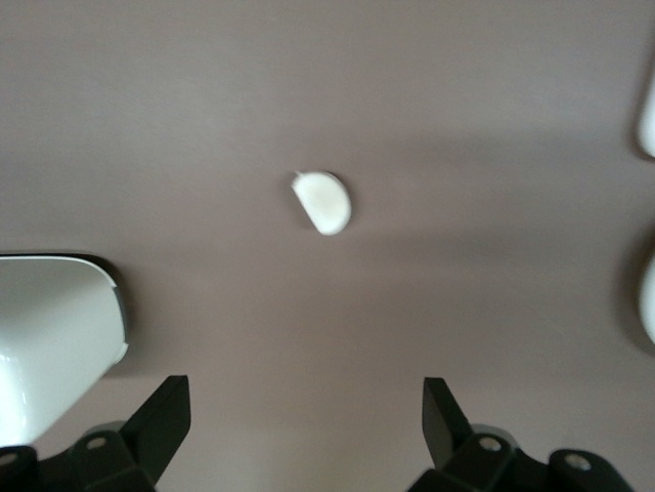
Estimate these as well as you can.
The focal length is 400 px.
1. please estimate depth for the spot at pixel (522, 60)
Options: 63.5 centimetres | 37.4 centimetres | 22.0 centimetres
37.4 centimetres
2. please estimate depth for the bun at (323, 201)
Options: 57.8 centimetres | 37.6 centimetres
37.6 centimetres
3. please estimate depth for the spot at pixel (579, 205)
Options: 41.2 centimetres | 13.5 centimetres | 23.6 centimetres
41.2 centimetres
4. please estimate depth for the spot at pixel (67, 302)
Options: 36.4 centimetres | 64.9 centimetres
36.4 centimetres
5. please estimate depth for the spot at pixel (528, 345)
Options: 83.2 centimetres | 151.1 centimetres | 45.8 centimetres | 25.2 centimetres
45.8 centimetres
6. please estimate depth for the spot at pixel (278, 257)
Options: 43.1 centimetres | 60.8 centimetres
43.1 centimetres
7. Work out how far the bun at (323, 201) is from the spot at pixel (528, 345).
Options: 19.9 centimetres | 29.6 centimetres
29.6 centimetres
